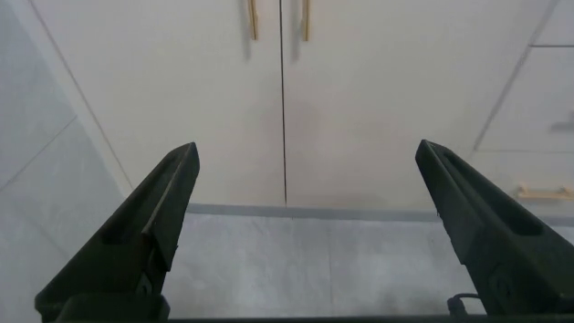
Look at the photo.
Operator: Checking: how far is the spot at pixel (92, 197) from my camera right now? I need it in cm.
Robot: That's 67.3 centimeters.
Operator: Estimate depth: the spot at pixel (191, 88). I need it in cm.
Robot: Estimated at 55.7 centimeters.
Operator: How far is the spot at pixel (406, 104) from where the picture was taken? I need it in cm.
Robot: 57.4 centimeters or so.
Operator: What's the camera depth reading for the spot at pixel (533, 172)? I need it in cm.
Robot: It's 69.9 centimeters away.
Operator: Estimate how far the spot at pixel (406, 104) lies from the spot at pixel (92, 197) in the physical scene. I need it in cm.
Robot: Roughly 71.0 centimeters.
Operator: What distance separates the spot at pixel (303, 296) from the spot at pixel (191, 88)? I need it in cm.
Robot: Somewhere around 58.6 centimeters.
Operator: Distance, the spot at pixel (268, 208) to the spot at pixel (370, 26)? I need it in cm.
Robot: I get 52.6 centimeters.
